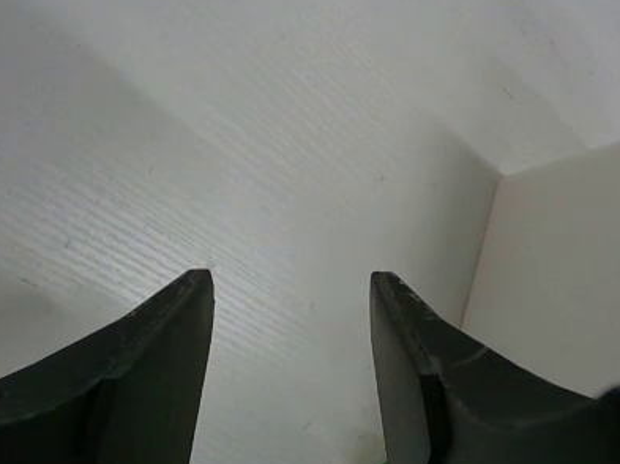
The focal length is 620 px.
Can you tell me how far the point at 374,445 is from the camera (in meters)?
0.259

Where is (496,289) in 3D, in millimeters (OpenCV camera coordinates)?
(88, 27, 289)

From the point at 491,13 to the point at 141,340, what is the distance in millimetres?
302

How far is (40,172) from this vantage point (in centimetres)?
18.9

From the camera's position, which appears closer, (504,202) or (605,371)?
(605,371)

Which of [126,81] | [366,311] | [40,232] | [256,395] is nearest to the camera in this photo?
[40,232]

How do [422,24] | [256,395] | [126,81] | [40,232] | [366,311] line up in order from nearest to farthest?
[40,232], [126,81], [256,395], [366,311], [422,24]

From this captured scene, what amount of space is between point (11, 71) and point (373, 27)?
158mm

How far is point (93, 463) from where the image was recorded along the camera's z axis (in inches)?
2.84

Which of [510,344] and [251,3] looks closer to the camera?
[251,3]

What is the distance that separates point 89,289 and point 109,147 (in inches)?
1.83

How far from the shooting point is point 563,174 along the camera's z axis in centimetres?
28.5

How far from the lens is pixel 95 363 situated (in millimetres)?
90

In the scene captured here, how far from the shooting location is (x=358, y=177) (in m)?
0.267

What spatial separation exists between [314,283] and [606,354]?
11.2cm

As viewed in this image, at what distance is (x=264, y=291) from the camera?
23.3 cm

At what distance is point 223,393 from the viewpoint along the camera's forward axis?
22.0 centimetres

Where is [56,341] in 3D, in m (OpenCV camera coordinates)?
(-0.077, 0.033, 0.188)

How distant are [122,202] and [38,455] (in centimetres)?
15.3

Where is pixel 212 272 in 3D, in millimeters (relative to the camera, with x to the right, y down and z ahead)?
(-35, 14, 221)

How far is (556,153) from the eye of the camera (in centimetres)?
36.2

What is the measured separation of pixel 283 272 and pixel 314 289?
0.017 m

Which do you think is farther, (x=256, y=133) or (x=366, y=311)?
(x=366, y=311)
